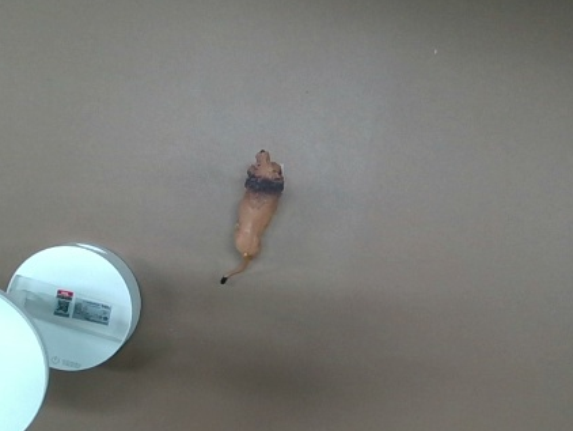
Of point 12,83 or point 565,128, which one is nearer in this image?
point 12,83

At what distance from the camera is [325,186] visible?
51.6 cm

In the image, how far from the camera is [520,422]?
53.7cm

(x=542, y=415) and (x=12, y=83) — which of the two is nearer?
(x=12, y=83)

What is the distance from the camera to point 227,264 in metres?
0.513

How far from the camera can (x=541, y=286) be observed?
53.3 centimetres

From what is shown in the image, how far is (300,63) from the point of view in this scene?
510 mm

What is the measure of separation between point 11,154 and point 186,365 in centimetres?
26.5

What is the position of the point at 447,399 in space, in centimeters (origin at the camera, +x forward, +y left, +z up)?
(53.1, -16.5, -18.8)

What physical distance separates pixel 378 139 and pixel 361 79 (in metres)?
0.058

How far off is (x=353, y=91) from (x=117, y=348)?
13.00 inches

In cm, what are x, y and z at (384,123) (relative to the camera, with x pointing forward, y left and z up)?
(51.8, -9.3, 8.7)

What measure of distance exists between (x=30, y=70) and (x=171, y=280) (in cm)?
23.8

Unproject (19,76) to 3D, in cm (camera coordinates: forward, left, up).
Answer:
(49.4, 25.1, 13.0)

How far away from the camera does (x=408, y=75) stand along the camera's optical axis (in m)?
0.517

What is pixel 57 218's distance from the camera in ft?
1.640

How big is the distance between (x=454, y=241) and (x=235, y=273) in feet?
0.713

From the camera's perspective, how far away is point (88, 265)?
469mm

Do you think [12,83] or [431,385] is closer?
[12,83]

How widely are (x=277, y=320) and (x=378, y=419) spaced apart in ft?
0.482

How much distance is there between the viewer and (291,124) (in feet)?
1.680
